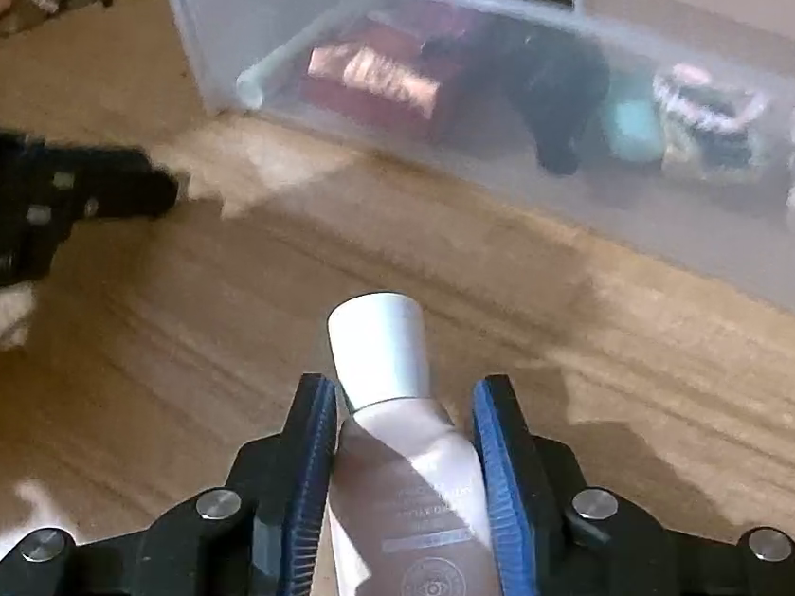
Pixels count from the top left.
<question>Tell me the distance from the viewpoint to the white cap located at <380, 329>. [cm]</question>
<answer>Close to 12.0 cm.</answer>
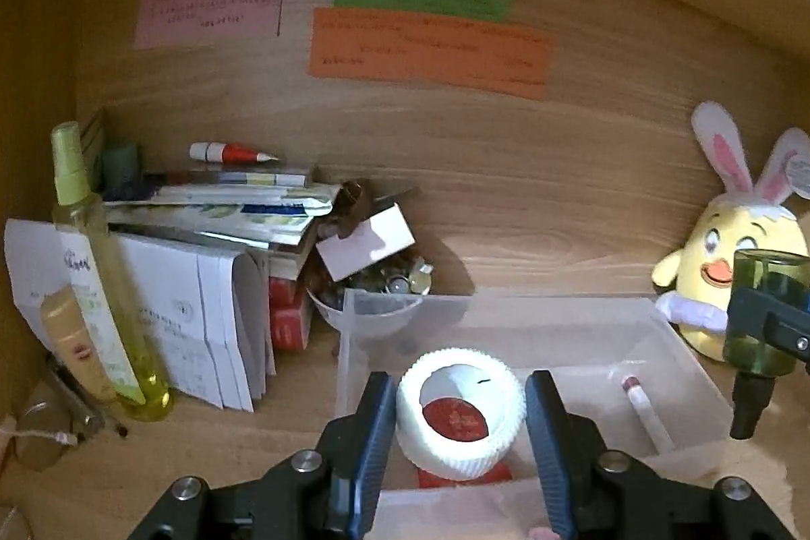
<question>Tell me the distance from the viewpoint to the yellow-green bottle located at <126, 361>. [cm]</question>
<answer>Close to 20.7 cm.</answer>
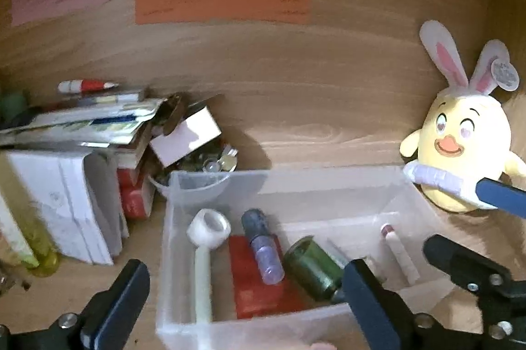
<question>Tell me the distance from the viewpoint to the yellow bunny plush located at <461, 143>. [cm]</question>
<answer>Close to 28.4 cm.</answer>
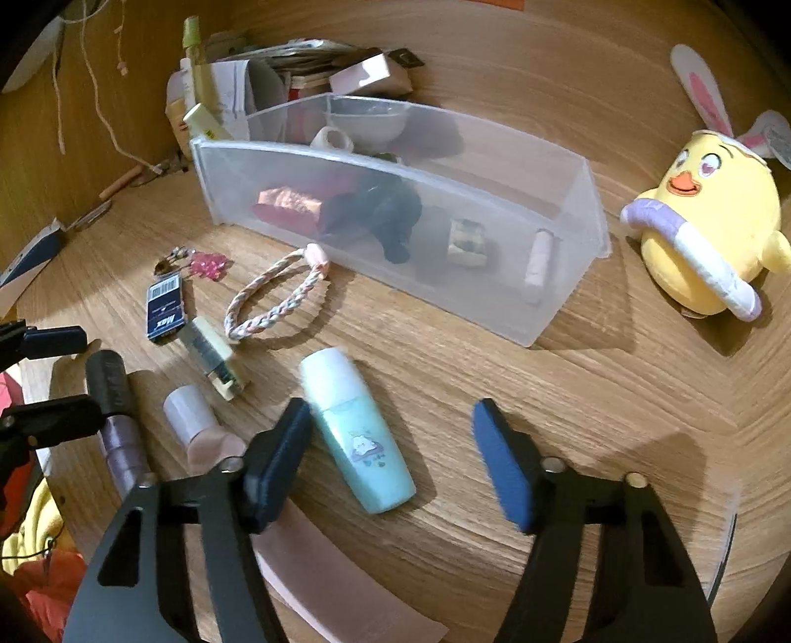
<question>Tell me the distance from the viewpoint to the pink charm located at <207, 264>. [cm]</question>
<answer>Close to 18.0 cm.</answer>
